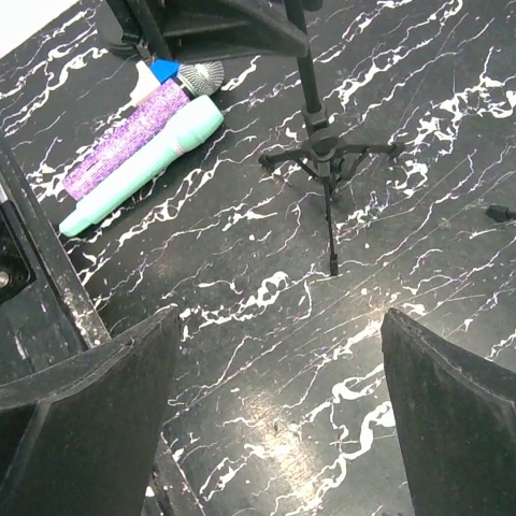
You're trying to reach the tripod stand at (324, 151). Move left or right?
Right

How far laterally do the gripper fingers have to travel to be aligned with the green microphone at (198, 120)?
96 mm left

Is the purple microphone at (195, 81) sitting left or right of the fingertips?
Left

Given the gripper's current pointing direction, how far ahead of the fingertips is the green microphone at (198, 120)?
353 mm

How much does the wrist need to advance for the fingertips to be even with the tripod stand at (324, 151)?
225 mm

